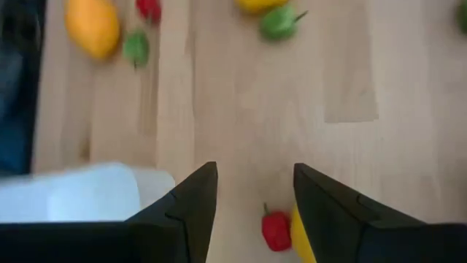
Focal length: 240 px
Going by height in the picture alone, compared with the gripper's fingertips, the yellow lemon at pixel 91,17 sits higher.
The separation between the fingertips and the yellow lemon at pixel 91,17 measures 27.3 cm.
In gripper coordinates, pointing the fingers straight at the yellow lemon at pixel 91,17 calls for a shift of 17.2 cm to the left and 8.4 cm up.
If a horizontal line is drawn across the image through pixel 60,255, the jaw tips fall above it.
